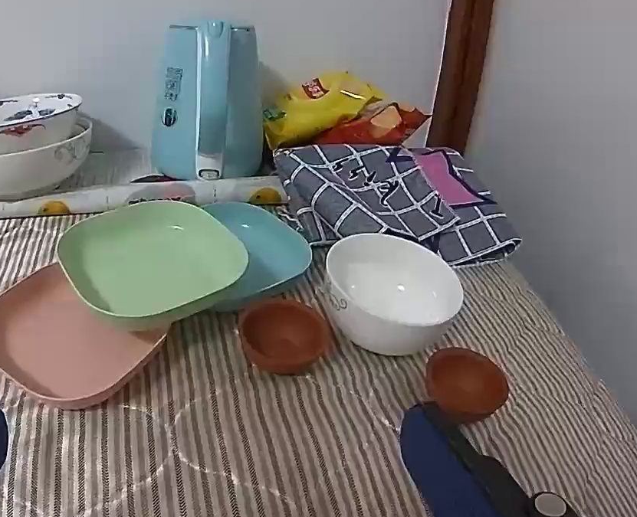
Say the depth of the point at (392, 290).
434 mm

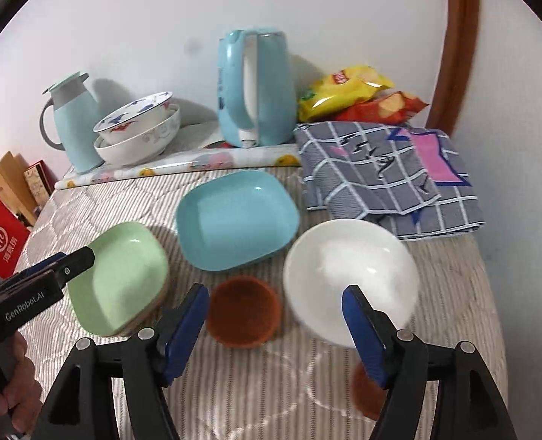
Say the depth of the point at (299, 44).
367 mm

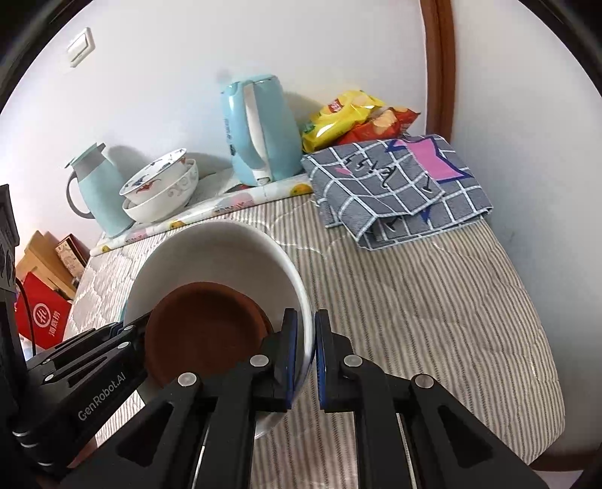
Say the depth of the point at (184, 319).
118 mm

